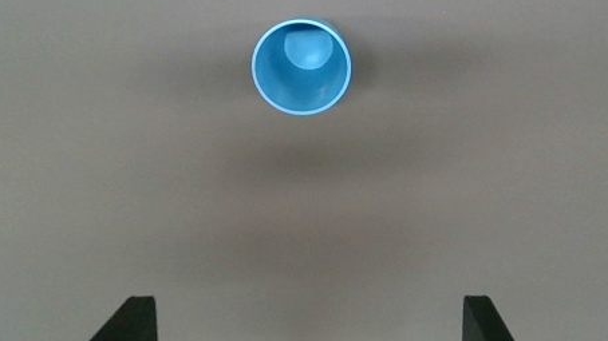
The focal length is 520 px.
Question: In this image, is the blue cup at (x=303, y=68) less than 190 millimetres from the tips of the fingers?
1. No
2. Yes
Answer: 1.

